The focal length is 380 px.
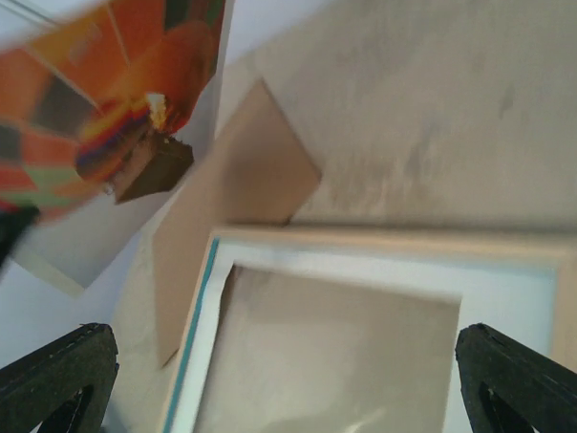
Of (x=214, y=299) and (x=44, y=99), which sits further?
(x=214, y=299)

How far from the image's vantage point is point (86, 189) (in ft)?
1.03

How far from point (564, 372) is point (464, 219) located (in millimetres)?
220

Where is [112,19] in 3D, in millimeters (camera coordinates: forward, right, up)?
(230, -110, 123)

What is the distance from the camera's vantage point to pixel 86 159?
0.29m

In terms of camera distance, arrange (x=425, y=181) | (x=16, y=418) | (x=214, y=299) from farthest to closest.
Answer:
1. (x=214, y=299)
2. (x=425, y=181)
3. (x=16, y=418)

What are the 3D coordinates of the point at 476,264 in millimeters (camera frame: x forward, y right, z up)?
(255, 128, -33)

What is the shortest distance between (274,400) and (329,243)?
16.4 cm

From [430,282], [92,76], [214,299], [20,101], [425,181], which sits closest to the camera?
[20,101]

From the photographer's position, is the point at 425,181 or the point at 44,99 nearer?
the point at 44,99

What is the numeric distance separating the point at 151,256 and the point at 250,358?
1.412 ft

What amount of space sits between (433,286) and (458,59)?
0.636 ft

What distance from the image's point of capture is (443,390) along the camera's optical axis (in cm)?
24.8

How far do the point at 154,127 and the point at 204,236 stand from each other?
281 millimetres

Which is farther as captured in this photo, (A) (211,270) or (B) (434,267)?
(A) (211,270)

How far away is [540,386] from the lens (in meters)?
0.07

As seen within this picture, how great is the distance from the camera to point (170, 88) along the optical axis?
317 millimetres

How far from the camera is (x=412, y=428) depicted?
25.6cm

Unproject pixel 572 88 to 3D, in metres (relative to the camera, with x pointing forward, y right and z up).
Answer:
(0.242, 0.184, 0.083)

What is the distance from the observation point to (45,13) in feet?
2.49

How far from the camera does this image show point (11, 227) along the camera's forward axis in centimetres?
28.0

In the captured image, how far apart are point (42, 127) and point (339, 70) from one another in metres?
0.33

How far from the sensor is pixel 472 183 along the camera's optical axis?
276 millimetres
